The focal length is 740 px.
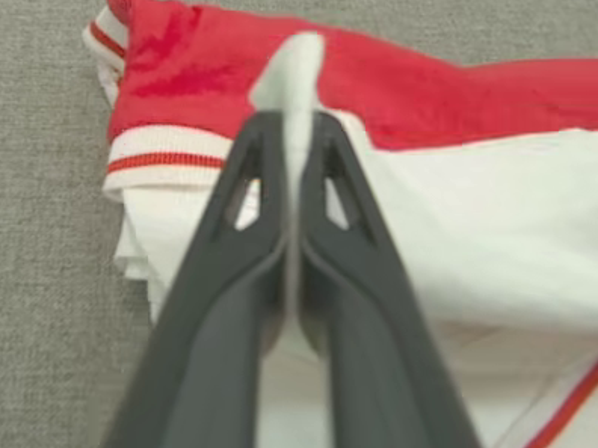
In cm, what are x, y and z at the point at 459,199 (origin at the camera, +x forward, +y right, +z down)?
(15.2, 3.3, -0.5)

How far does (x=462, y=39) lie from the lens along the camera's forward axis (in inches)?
9.81

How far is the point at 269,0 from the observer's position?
0.25 m

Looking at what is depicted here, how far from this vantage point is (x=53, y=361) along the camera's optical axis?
0.17m

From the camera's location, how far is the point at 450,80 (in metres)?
0.21

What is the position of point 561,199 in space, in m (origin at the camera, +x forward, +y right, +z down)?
(0.152, 0.053, -0.005)

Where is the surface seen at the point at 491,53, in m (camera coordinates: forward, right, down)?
(0.248, 0.066, -0.058)

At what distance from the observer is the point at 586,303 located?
0.483 feet

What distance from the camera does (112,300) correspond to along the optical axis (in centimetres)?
17.9

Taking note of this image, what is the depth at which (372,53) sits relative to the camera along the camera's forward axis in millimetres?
210

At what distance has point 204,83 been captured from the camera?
18.2 centimetres

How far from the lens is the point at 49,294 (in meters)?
0.18

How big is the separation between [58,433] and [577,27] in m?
0.22
